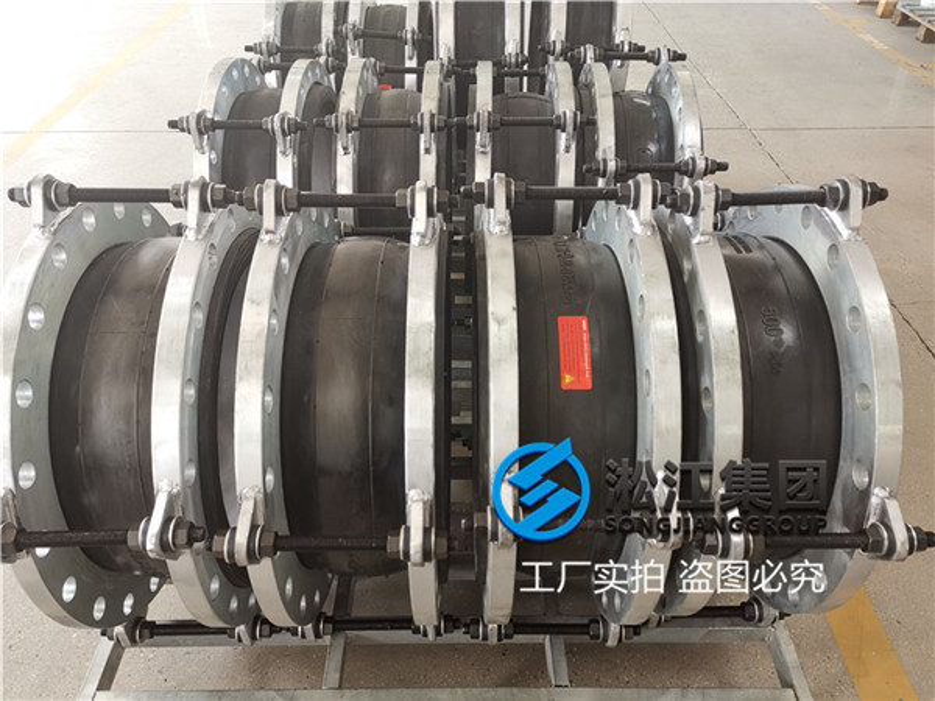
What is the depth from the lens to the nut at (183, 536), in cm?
85.9
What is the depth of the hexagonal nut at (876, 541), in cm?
90.3
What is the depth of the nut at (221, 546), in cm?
88.3
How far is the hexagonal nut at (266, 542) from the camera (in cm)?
88.2
